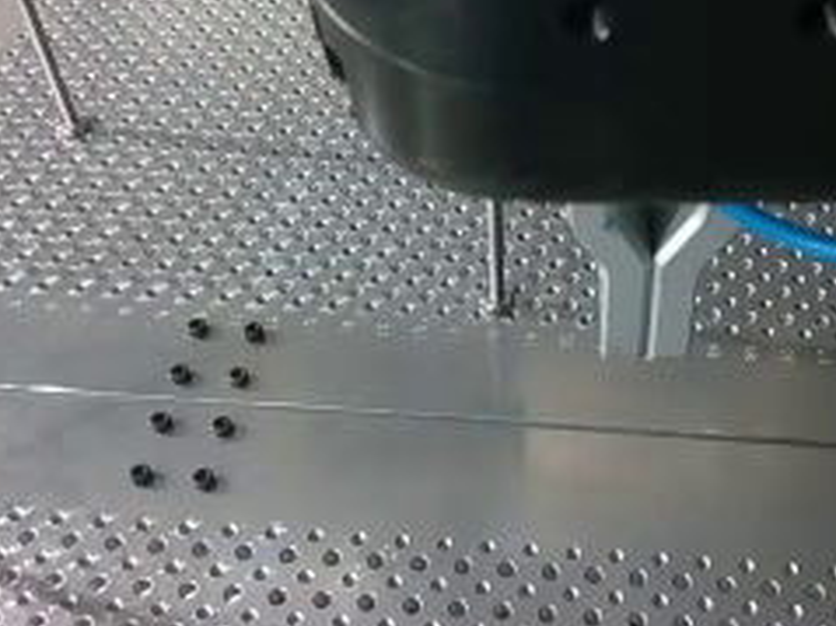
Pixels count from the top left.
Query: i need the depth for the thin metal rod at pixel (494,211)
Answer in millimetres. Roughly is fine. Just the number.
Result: 545
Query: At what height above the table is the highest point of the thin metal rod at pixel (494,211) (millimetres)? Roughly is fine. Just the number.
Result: 68
